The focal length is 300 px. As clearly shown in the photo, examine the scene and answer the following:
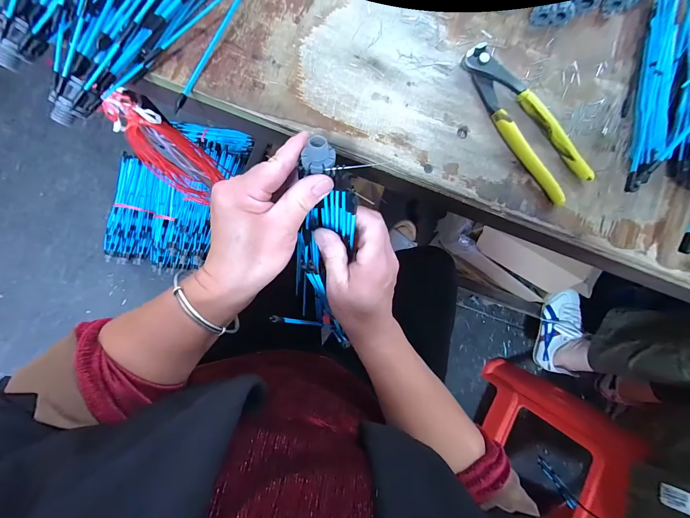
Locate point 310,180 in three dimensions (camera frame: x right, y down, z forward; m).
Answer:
(-0.024, -0.054, 0.209)

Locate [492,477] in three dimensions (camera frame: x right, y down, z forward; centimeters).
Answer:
(12.0, 17.7, 24.7)

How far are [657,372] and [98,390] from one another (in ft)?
3.144

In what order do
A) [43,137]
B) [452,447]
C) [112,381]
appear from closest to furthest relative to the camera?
[112,381]
[452,447]
[43,137]

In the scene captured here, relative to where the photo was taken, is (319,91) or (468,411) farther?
(468,411)

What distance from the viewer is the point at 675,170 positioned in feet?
0.985

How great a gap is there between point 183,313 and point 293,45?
0.829 ft

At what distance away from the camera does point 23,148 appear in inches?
39.60

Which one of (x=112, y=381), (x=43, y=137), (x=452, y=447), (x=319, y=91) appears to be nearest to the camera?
(x=112, y=381)

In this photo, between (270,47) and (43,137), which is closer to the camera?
(270,47)

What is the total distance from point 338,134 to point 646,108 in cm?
31.2

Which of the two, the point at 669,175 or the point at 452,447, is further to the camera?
the point at 669,175

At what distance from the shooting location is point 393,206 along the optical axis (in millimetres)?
1094

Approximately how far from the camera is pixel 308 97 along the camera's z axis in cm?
27.6

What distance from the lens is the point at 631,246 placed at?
0.299 m

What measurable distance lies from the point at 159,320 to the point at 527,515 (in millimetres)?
320

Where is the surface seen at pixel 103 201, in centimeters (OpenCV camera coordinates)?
(-80.2, -19.0, 100.8)

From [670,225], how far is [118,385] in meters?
0.509

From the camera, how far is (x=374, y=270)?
9.50 inches

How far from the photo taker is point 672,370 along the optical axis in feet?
2.003

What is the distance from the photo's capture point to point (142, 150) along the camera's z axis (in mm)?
458

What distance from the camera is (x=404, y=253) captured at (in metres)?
0.522

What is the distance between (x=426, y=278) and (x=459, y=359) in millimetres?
723
